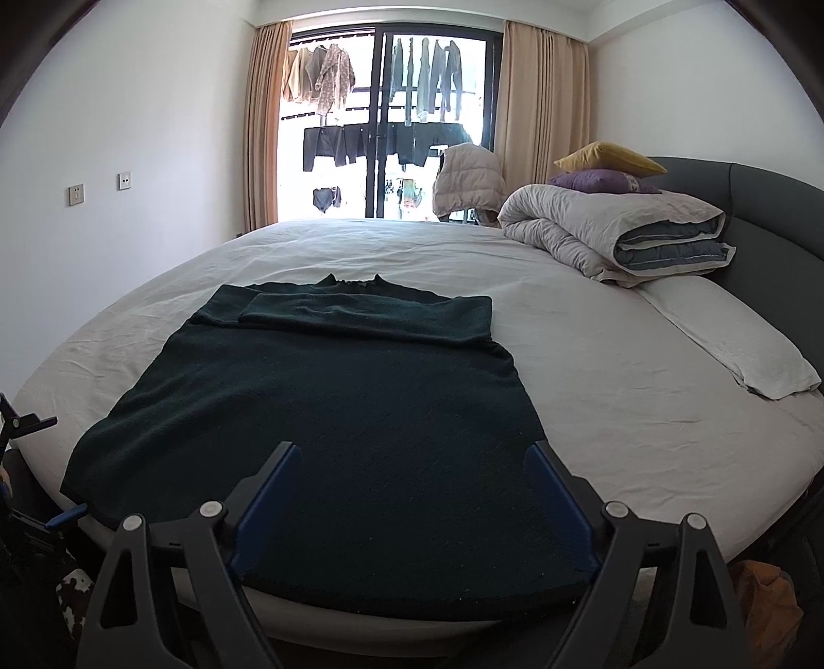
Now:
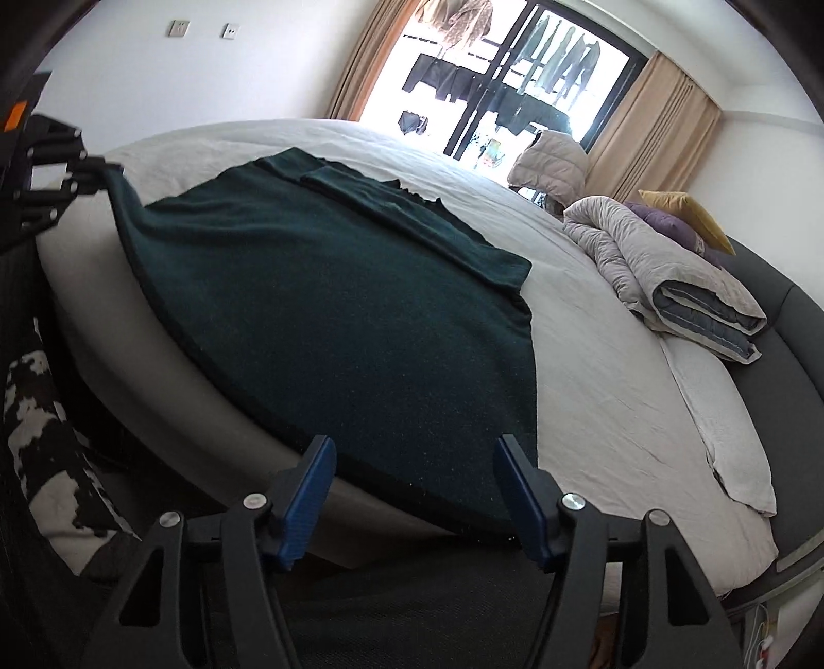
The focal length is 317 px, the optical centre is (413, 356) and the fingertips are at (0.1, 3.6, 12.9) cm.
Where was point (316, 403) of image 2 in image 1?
[340, 564]
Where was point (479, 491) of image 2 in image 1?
[528, 573]
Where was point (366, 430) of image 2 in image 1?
[397, 570]
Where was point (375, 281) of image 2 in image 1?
[346, 409]
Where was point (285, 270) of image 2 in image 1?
[257, 438]
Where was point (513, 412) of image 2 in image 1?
[531, 477]
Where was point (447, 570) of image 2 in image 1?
[521, 653]
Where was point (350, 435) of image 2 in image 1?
[384, 580]
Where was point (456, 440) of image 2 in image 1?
[485, 538]
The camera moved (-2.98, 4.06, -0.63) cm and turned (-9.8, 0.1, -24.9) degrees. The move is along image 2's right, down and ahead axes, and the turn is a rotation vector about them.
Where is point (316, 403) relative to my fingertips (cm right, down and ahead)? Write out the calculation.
Match in image 1: (340, 564)
Lens distortion: too large to triangulate
Depth: about 18.1 cm
Right of the camera: about -5.8 cm
Down from the camera: about 2.8 cm
Offset = (right, down, depth) - fingertips = (-5.8, 2.8, 18.1) - (0.1, 3.6, 12.9) = (-5.9, -0.8, 5.2) cm
Between the fingers? no
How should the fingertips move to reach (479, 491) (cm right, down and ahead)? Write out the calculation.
Match in image 1: (528, 573)
Lens distortion: too large to triangulate
Depth: about 18.4 cm
Right of the camera: about 4.2 cm
Down from the camera: about 8.5 cm
Offset = (right, down, depth) - fingertips = (4.2, 8.5, 18.4) - (0.1, 3.6, 12.9) = (4.1, 4.9, 5.5) cm
Between the fingers? no
